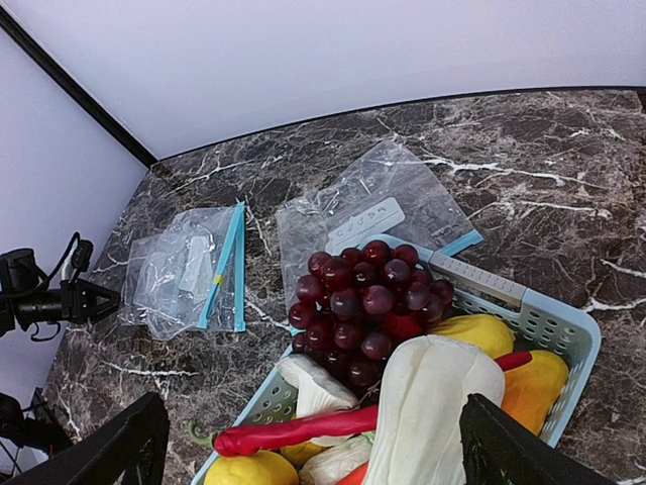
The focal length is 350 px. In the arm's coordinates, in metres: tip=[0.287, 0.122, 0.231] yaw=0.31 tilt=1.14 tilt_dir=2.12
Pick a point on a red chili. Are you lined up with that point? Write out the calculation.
Red chili: at (240, 440)
Spot straight below the gripper: (385, 433)
Gap right in the image ≈ -0.126 m
Gap up in the image ≈ 0.004 m
Image right, in the arm's axes = (cos(yaw), sin(yaw)) = (cos(0.31), sin(0.31)) = (0.952, 0.305)
Image up, in the arm's axes = (-sin(yaw), cos(yaw)) = (-0.305, 0.952)
Move = gap right × image right + gap up × image up = -0.126 × (0.952, 0.305) + 0.004 × (-0.305, 0.952) = (-0.121, -0.035) m
Goal = tip + move = (0.287, 0.122) + (-0.121, -0.035) = (0.166, 0.087) m
Length of the move = √((-0.121)² + (-0.035)²) = 0.126 m
Lined up (within 0.02 m)? 0.126 ≥ 0.02, so no
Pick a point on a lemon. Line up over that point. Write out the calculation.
Lemon: at (265, 467)
Spot straight below the gripper: (385, 433)
Gap right in the image ≈ -0.113 m
Gap up in the image ≈ -0.017 m
Image right, in the arm's axes = (cos(yaw), sin(yaw)) = (cos(0.31), sin(0.31)) = (0.952, 0.305)
Image up, in the arm's axes = (-sin(yaw), cos(yaw)) = (-0.305, 0.952)
Move = gap right × image right + gap up × image up = -0.113 × (0.952, 0.305) + (-0.017) × (-0.305, 0.952) = (-0.102, -0.051) m
Goal = tip + move = (0.287, 0.122) + (-0.102, -0.051) = (0.185, 0.071) m
Length of the move = √((-0.102)² + (-0.051)²) = 0.114 m
Lined up already (within 0.02 m)? 0.114 ≥ 0.02, so no
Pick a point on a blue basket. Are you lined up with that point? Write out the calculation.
Blue basket: at (546, 323)
Spot straight below the gripper: (385, 433)
Gap right in the image ≈ 0.105 m
Gap up in the image ≈ 0.061 m
Image right, in the arm's axes = (cos(yaw), sin(yaw)) = (cos(0.31), sin(0.31)) = (0.952, 0.305)
Image up, in the arm's axes = (-sin(yaw), cos(yaw)) = (-0.305, 0.952)
Move = gap right × image right + gap up × image up = 0.105 × (0.952, 0.305) + 0.061 × (-0.305, 0.952) = (0.081, 0.090) m
Goal = tip + move = (0.287, 0.122) + (0.081, 0.090) = (0.368, 0.212) m
Length of the move = √(0.081² + 0.090²) = 0.121 m
Lined up (within 0.02 m)? 0.121 ≥ 0.02, so no
